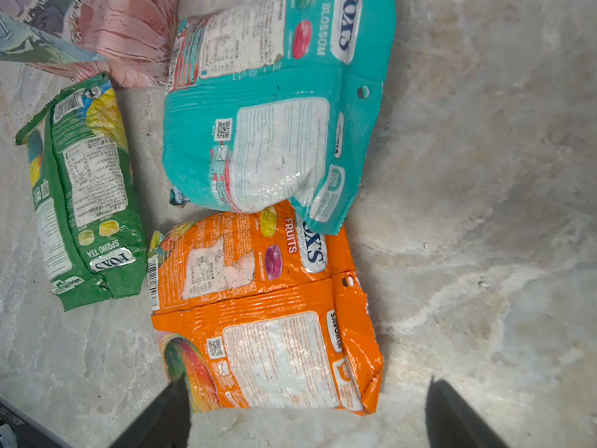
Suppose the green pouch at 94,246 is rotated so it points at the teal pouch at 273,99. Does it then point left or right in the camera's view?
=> right
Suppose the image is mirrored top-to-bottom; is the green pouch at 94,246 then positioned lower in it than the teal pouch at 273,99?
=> no
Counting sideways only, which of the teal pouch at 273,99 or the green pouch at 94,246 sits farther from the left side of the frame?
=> the teal pouch
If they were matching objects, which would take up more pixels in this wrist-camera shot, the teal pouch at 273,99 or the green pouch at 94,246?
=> the teal pouch
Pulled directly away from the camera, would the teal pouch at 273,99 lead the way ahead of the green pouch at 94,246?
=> no
